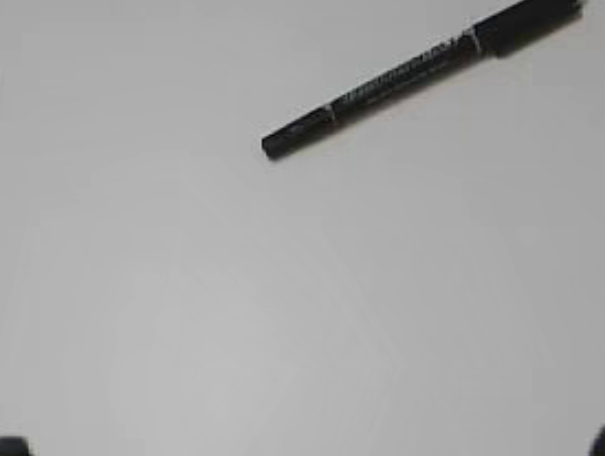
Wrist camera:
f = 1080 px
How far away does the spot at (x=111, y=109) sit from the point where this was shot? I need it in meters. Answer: 0.416 metres.
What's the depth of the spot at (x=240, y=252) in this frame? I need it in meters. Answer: 0.379 metres.
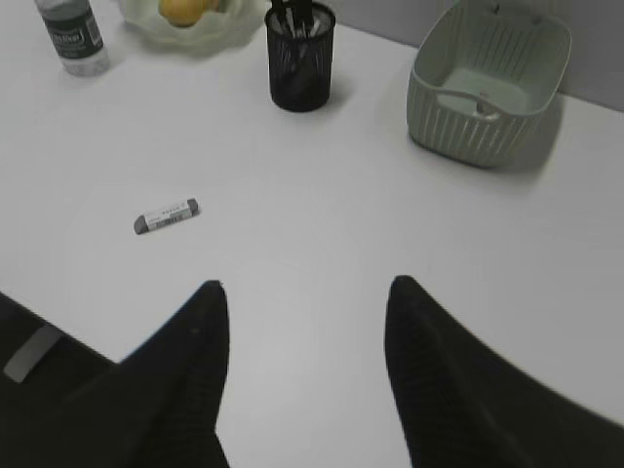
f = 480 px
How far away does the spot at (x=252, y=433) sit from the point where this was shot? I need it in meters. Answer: 0.367 metres.
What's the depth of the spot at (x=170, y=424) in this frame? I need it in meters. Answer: 0.073 metres.
